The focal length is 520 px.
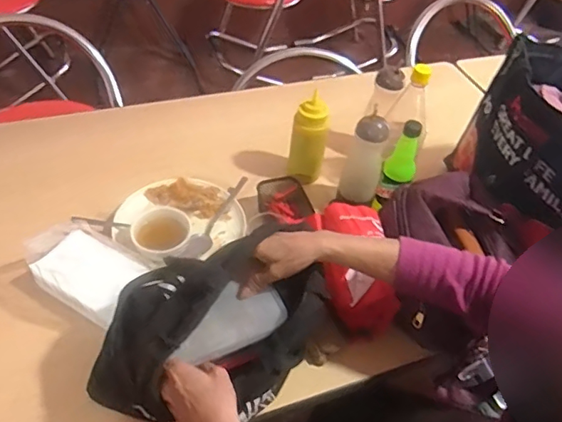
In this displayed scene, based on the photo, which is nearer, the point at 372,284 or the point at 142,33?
the point at 372,284

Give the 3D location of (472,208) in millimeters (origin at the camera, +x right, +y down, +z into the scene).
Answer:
(300, -4, 813)

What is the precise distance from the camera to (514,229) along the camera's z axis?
78.5 centimetres

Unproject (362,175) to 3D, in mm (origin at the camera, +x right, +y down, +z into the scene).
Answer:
(150, -64, 949)

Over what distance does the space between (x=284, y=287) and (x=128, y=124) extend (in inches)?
23.38

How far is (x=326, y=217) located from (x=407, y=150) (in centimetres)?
18.4

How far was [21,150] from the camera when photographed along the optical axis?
3.428ft

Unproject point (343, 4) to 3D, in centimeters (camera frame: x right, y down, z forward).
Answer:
(30.6, -100.4, 253.2)

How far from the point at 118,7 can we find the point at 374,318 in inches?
81.02

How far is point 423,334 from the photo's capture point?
778 mm

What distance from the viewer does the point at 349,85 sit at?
125.9 centimetres

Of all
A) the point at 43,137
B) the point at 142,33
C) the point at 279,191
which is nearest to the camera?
the point at 279,191

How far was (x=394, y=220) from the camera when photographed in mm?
840

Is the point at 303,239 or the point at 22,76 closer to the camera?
the point at 303,239

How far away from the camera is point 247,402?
23.81 inches

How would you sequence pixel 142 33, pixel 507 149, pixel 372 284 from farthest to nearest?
pixel 142 33 → pixel 507 149 → pixel 372 284

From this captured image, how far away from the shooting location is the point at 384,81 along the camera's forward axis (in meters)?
0.950

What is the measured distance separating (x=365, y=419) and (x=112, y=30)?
6.508 ft

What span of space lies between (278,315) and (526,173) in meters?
0.454

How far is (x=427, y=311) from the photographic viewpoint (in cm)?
77.6

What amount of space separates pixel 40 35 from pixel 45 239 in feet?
6.057

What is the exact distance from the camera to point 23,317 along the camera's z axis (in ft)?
2.737
